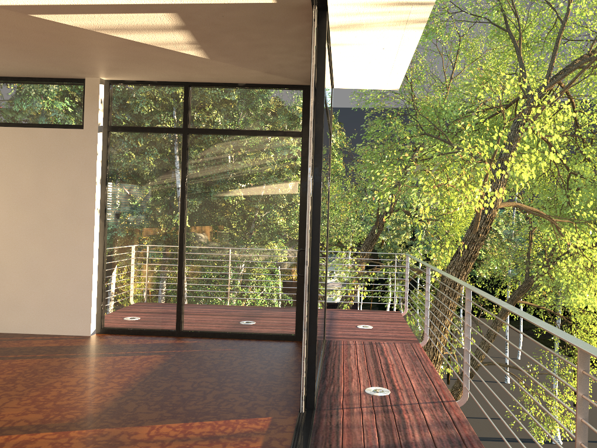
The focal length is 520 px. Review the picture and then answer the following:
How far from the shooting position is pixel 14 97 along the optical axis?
525 centimetres

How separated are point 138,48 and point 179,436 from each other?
100 inches

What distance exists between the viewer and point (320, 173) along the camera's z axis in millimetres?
3199

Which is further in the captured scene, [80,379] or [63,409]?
[80,379]

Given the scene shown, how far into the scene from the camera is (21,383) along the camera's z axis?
12.1ft

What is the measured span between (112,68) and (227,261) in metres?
2.00

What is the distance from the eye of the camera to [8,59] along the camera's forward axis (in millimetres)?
4337

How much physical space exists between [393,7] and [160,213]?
298cm

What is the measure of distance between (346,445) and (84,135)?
389cm

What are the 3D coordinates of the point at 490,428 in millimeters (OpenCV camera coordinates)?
(10790, 11553, 28611)

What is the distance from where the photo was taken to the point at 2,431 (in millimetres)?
2881

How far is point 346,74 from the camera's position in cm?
476

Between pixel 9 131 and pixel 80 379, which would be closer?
pixel 80 379

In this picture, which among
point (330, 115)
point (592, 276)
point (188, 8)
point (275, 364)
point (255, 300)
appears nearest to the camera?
point (188, 8)

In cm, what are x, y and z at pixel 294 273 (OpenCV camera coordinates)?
(-4, 48, 504)

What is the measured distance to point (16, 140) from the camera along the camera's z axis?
516cm

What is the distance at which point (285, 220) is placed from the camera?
505cm

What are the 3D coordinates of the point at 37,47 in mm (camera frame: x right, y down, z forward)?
(-1844, -1254, 3782)

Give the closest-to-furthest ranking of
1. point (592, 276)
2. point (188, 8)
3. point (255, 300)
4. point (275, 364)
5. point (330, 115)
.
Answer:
1. point (188, 8)
2. point (275, 364)
3. point (330, 115)
4. point (255, 300)
5. point (592, 276)

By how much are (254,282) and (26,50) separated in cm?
267

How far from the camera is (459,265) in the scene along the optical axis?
25.5 ft

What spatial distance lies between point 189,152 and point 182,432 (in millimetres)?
2935

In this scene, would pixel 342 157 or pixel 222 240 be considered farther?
pixel 342 157
